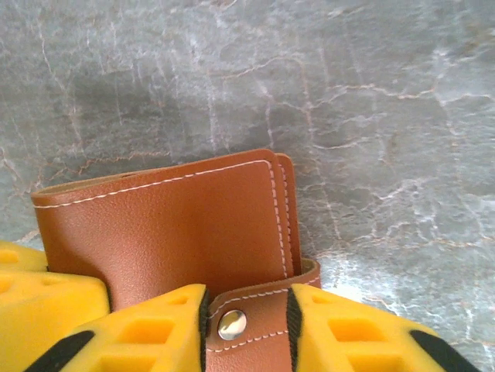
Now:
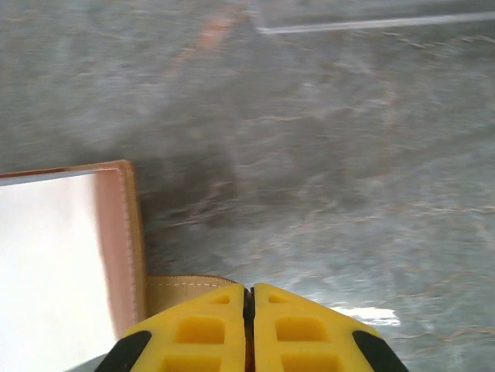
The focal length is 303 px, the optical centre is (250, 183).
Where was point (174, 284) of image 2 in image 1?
hidden
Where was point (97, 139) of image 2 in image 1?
[117, 69]
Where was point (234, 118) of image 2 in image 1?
[323, 79]
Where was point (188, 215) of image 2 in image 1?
hidden
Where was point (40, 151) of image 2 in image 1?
[31, 69]
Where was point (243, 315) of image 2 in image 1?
on the gripper
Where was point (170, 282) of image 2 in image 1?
hidden
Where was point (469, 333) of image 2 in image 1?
out of view
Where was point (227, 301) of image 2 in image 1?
on the gripper
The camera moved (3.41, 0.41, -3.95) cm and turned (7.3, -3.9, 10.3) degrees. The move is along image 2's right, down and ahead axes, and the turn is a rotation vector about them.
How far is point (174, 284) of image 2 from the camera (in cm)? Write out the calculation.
Match in image 1: hidden, so can't triangulate
Depth ≈ 15.8 cm
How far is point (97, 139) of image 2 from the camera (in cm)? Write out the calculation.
Match in image 1: (117, 69)
Lens distortion: small
Without the rotation = (117, 69) rotated by (-7.3, 3.9, -10.3) degrees = (131, 135)
Parallax in x = 131 − 97 = 34 px
Pixels from centre = 131 − 250 = -119 px
Depth = (focal length × move right − pixels from centre × move ahead) ÷ parallax = (303 × 3.41 − (-119) × (-3.95)) ÷ 34 = (1033.23 − 470.05) ÷ 34 = 563.18 ÷ 34 = 16.6 cm
